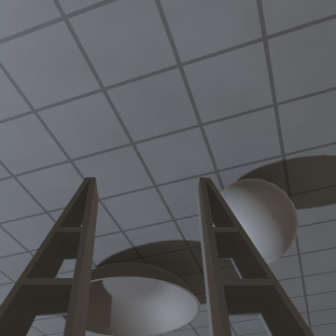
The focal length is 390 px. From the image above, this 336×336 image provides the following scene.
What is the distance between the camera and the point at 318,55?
0.798 feet

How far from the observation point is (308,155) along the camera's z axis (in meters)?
0.307

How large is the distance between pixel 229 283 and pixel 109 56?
0.581ft

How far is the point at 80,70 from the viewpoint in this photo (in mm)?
242

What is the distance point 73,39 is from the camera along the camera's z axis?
0.227 metres

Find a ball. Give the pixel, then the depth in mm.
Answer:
(263, 216), 278 mm

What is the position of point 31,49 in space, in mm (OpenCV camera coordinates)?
(-82, -71, 229)

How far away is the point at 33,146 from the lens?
287 mm

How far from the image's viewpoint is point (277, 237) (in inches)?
11.03

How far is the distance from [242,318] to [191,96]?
379mm

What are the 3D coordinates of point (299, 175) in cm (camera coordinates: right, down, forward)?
(10.6, 0.6, 32.4)

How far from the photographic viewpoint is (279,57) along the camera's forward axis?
0.797 ft

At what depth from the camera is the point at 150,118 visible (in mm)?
273
